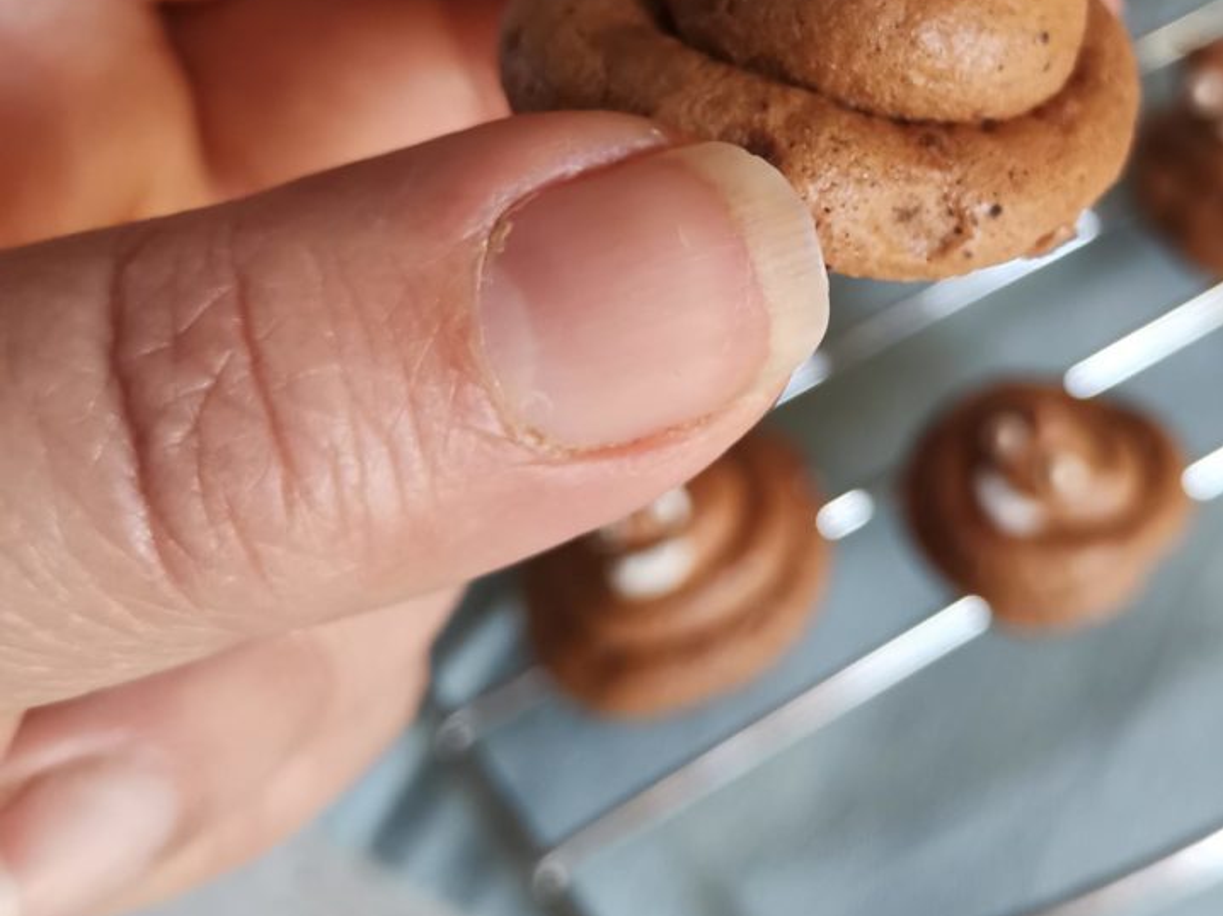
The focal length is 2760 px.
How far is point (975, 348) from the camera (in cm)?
41.6
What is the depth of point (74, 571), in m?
0.28
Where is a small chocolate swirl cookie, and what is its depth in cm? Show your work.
Position in the image: (685, 586)
Endpoints: (551, 673), (816, 499)
Span in pixels = √((816 - 551)² + (673 - 499)²) = 317 px
Physical span ≈ 4.4 cm
Depth = focal length × physical span / span in pixels = 2760 × 4.4 / 317 = 38.3 cm
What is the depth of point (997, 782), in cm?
37.6
